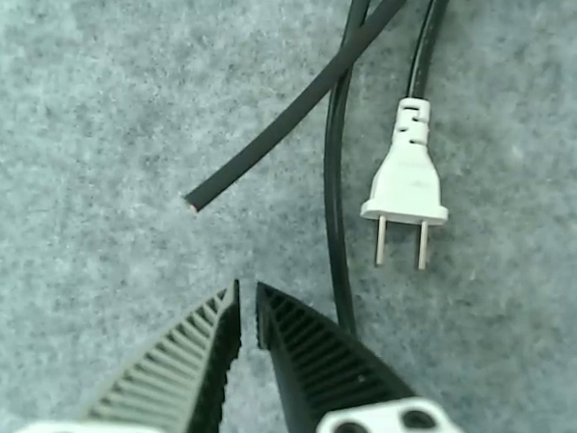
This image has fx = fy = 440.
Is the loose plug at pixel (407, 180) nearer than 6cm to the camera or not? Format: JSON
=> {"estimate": false}
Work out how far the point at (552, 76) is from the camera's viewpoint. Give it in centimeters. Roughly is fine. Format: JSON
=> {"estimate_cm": 15}
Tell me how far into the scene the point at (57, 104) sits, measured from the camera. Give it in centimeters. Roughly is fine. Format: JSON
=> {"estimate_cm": 15}
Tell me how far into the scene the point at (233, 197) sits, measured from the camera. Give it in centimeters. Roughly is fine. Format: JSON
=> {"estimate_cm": 15}
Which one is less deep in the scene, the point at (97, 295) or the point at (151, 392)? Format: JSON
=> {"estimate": "point at (151, 392)"}
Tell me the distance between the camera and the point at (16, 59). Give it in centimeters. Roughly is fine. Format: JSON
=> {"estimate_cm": 15}
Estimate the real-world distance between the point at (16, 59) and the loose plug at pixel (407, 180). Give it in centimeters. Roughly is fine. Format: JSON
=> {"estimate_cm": 13}
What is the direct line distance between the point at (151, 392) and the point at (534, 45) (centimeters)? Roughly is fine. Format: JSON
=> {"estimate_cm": 15}
